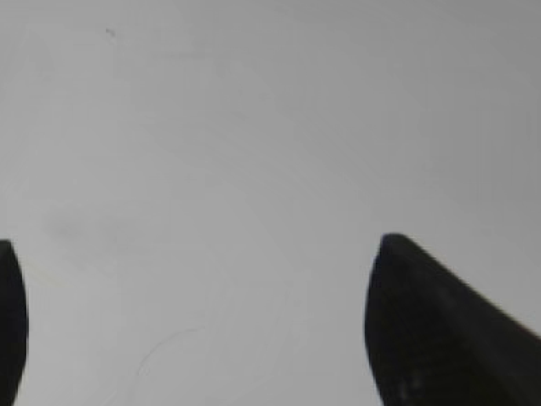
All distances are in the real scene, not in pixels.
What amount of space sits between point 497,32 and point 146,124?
0.268 m

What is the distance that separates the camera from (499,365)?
0.083 meters

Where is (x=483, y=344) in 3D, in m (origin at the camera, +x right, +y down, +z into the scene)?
(0.026, 0.017, 0.088)

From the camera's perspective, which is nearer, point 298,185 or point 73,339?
point 73,339

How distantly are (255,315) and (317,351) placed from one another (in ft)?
0.117

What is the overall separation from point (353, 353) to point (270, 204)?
0.095 metres

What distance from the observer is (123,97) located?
426 mm

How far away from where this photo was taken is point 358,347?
35.8 centimetres

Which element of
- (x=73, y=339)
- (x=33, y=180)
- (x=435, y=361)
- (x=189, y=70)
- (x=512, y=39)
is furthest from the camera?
(x=512, y=39)

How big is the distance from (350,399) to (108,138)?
0.666 ft

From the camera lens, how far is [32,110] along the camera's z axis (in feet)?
1.346

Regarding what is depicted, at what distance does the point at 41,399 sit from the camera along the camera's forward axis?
321 mm

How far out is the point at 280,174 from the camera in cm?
41.0

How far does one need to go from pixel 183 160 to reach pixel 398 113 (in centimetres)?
14.6

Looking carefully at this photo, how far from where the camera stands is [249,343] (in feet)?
1.149

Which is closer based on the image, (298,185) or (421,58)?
(298,185)

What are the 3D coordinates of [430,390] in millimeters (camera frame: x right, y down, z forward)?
(22, 26, 99)

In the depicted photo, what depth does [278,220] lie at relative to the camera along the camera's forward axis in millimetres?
392

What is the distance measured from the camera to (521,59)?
48.9 centimetres

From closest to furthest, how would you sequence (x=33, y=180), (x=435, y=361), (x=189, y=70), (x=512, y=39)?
(x=435, y=361), (x=33, y=180), (x=189, y=70), (x=512, y=39)

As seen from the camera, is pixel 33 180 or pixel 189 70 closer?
pixel 33 180

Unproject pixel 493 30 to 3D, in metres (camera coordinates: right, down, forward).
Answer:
(0.161, -0.126, 0.503)

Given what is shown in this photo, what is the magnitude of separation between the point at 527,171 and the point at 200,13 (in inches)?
9.54
